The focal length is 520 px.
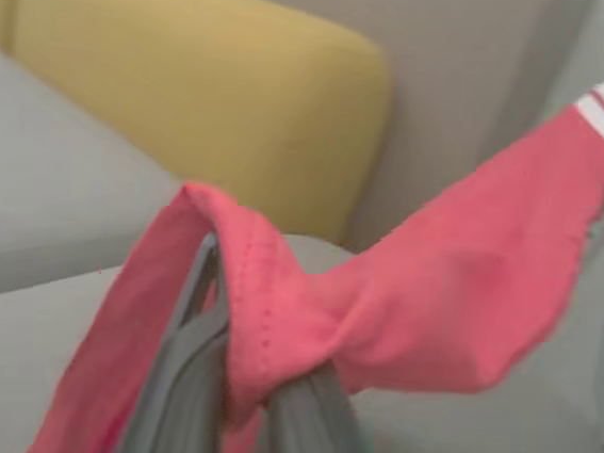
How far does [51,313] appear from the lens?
1.621 feet

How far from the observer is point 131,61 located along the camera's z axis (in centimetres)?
96.8

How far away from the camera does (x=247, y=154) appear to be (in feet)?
2.78

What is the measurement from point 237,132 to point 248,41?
147 millimetres

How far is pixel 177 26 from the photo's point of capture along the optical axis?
2.930 ft

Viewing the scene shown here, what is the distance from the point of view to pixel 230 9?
34.11 inches

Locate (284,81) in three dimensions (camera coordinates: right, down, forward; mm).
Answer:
(-27, -221, 792)

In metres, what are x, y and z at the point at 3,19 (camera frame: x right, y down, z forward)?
(-0.764, -0.531, 1.233)

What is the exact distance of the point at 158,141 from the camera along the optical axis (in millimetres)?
961

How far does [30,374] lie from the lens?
41.7 centimetres

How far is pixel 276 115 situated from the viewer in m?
0.80

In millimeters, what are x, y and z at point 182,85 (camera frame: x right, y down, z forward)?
(-212, -250, 902)

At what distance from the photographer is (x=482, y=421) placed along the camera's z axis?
55.6cm
